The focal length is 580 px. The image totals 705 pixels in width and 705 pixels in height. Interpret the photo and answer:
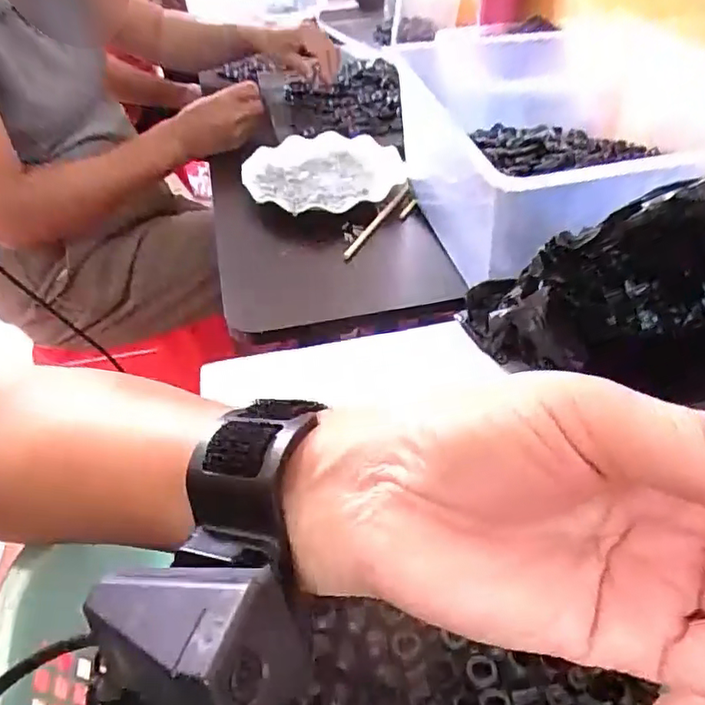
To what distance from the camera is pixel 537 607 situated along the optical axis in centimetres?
14.2

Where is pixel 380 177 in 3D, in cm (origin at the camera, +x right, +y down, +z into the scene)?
(3.4, -21.1, 69.5)

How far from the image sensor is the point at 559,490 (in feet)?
0.453

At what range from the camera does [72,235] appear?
0.751 metres

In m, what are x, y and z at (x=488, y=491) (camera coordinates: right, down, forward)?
(0.033, 0.034, 0.140)

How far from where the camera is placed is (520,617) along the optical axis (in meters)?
0.143

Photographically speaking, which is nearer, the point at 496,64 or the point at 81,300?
the point at 496,64

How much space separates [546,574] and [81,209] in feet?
2.477

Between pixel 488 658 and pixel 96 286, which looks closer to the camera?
pixel 488 658

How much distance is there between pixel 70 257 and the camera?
0.765 meters

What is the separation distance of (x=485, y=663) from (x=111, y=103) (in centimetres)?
86.7

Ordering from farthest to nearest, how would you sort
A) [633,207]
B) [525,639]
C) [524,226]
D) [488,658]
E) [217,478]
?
[524,226]
[633,207]
[488,658]
[217,478]
[525,639]

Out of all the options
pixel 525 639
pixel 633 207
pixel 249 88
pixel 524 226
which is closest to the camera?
pixel 525 639

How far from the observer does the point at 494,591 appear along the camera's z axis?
14.3 cm

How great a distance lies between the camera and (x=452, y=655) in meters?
0.275

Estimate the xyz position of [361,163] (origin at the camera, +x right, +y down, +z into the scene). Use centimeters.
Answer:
(1.1, -23.3, 71.0)

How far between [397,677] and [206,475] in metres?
0.163

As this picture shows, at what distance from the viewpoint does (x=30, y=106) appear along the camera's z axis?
722mm

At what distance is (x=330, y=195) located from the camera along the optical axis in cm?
62.8

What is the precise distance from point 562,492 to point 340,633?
7.38 inches

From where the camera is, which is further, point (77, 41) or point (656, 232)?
point (77, 41)

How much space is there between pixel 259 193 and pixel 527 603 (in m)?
0.561

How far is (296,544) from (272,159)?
60.1 centimetres
